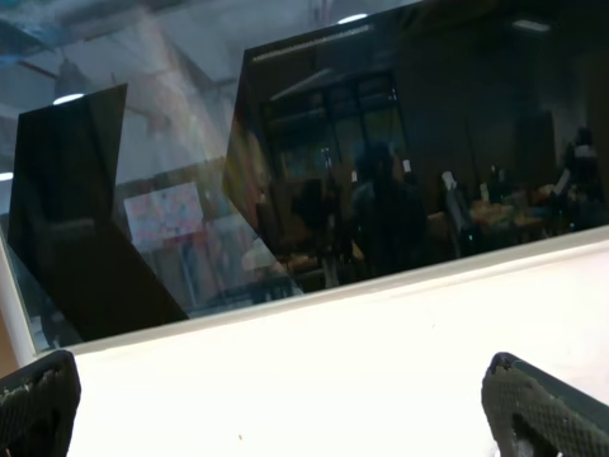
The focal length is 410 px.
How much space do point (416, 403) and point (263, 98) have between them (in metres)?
0.550

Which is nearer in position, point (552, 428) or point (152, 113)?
point (552, 428)

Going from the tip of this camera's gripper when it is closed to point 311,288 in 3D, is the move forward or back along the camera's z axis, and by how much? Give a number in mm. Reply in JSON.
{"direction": "forward", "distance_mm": 585}

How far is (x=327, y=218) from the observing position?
0.667 meters

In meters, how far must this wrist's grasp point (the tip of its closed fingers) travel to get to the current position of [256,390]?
0.639

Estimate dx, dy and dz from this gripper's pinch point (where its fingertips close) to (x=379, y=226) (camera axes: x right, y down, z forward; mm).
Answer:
(126, -37, 573)

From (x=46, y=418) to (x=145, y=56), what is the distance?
0.667 metres

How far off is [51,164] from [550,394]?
759mm

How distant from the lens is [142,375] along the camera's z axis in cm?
68.4

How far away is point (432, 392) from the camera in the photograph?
0.678 meters

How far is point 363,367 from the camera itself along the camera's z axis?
0.675 metres

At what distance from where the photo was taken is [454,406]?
680 millimetres

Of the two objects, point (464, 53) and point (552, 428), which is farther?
point (464, 53)

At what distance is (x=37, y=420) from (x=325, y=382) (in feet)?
2.109

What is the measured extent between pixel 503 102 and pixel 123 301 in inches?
27.19

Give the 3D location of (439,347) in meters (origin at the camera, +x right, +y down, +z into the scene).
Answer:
(0.215, 0.189, 0.669)

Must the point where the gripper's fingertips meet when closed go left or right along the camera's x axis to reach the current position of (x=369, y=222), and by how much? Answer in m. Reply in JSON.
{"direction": "right", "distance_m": 0.110}

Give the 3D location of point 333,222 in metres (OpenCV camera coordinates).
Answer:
(0.045, -0.009, 0.668)

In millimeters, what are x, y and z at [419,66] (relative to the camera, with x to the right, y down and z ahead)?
(175, -248, 639)

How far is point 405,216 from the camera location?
66.6cm

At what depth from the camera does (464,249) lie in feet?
2.207

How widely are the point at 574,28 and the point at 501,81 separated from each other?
0.126 metres

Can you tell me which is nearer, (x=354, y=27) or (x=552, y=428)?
(x=552, y=428)

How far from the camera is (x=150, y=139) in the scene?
653 mm

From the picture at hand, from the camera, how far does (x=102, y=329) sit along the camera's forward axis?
69.1 centimetres
